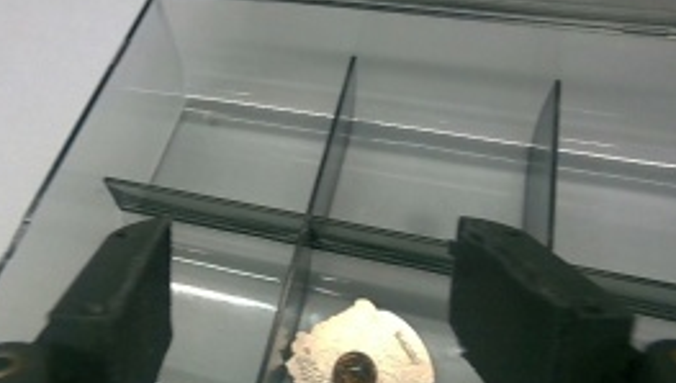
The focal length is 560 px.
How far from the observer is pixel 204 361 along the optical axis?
0.484 ft

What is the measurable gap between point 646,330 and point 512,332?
0.092 meters

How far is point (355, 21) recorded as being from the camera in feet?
0.562

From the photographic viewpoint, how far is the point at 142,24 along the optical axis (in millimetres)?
159

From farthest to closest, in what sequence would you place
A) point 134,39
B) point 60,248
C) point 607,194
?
point 607,194 → point 134,39 → point 60,248

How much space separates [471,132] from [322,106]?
0.164 ft

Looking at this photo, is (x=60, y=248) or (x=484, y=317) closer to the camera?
(x=484, y=317)

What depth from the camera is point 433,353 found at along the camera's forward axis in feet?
0.487

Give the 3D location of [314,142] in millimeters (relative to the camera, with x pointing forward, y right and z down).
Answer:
(190, -8, -16)

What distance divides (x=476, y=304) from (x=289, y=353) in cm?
6.8

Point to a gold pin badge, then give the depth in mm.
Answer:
[358, 374], 140 mm

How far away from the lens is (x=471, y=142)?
0.188 meters

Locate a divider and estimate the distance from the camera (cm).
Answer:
(304,240), 15.1 cm

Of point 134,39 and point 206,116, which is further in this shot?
point 206,116

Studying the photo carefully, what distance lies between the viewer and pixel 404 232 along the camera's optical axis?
0.554ft

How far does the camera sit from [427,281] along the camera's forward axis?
6.27 inches

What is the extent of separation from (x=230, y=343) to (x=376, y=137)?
8.3cm

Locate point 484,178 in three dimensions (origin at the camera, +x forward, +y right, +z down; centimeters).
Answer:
(18.2, 4.5, -0.4)

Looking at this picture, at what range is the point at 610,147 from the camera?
0.186 metres
